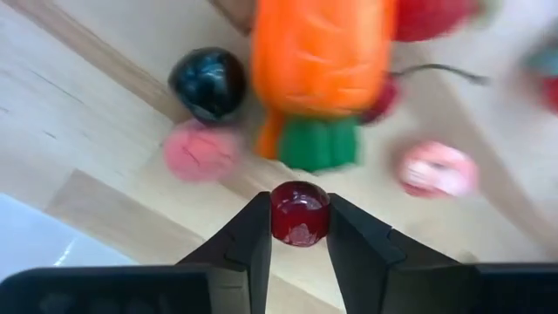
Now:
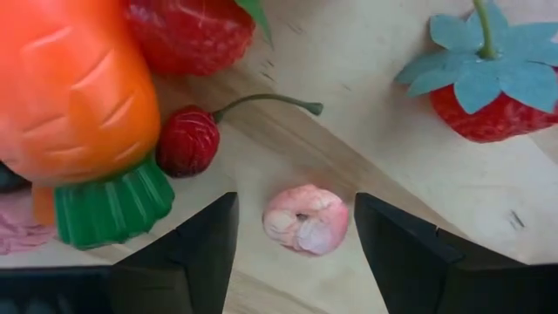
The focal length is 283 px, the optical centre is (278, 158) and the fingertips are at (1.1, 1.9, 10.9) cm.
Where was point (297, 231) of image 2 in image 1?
[437, 176]
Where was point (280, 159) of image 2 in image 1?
[412, 120]
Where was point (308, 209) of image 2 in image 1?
[444, 161]
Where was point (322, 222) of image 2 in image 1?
[458, 172]
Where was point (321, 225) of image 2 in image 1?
[457, 174]
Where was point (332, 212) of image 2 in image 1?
[465, 165]
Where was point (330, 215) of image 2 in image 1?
[464, 167]
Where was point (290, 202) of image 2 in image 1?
[428, 154]
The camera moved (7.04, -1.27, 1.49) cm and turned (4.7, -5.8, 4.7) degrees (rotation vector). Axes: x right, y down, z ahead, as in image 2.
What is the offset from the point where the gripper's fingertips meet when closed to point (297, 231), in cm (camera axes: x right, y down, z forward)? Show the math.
Same point in image 1: (437, 176)
Lens distortion: small
Corrected for the turn = (437, 176) rotated by (-4.7, 5.8, -4.7) degrees = (480, 186)
Disparity in x = 480 - 297 = 183 px
Pixels from centre = 480 - 278 = 202 px
Depth = (focal length * move right - pixels from centre * move ahead) / disparity = (283 * 7.04 - 202 * 1.49) / 183 = (1992.32 - 300.98) / 183 = 1691.34 / 183 = 9.2 cm
Right of the camera = (x - centre x) * depth / focal length = (297 - 278) * 9.2 / 283 = 0.6 cm
Down from the camera = (y - centre y) * depth / focal length = (231 - 158) * 9.2 / 283 = 2.4 cm
From the fingertips = (right, down, depth) - fingertips = (0.6, 2.4, 9.2) - (1.1, 1.9, 10.9) = (-0.5, 0.5, -1.7) cm
Between the fingers? yes
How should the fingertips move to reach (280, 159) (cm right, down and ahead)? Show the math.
Same point in image 1: (412, 120)
Lens distortion: small
Corrected for the turn = (412, 120) rotated by (-4.7, 5.8, -4.7) degrees = (445, 129)
Disparity in x = 445 - 280 = 165 px
Pixels from centre = 445 - 278 = 167 px
Depth = (focal length * move right - pixels from centre * move ahead) / disparity = (283 * 7.04 - 167 * 1.49) / 165 = (1992.32 - 248.83) / 165 = 1743.49 / 165 = 10.6 cm
Right of the camera = (x - centre x) * depth / focal length = (280 - 278) * 10.6 / 283 = 0.1 cm
Down from the camera = (y - centre y) * depth / focal length = (159 - 158) * 10.6 / 283 = 0.0 cm
From the fingertips = (right, down, depth) - fingertips = (0.1, 0.0, 10.6) - (1.1, 1.9, 10.9) = (-1.0, -1.9, -0.3) cm
Between the fingers? no
